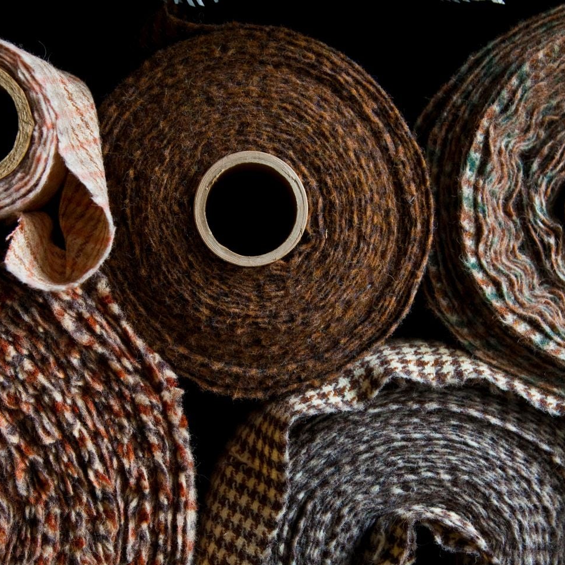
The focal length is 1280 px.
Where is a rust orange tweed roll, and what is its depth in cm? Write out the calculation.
Location: (336, 187)
Edge pixels: (223, 25), (301, 384)
Size in the image = sqrt((301 - 223)^2 + (384 - 25)^2) = 367 px
Actual size ≈ 14.7 cm
Depth = focal length * actual size / size in the image = 1280 * 14.7 / 367 = 51.3 cm
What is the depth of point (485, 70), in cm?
53.4
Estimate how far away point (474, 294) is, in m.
0.529
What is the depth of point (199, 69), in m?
0.514
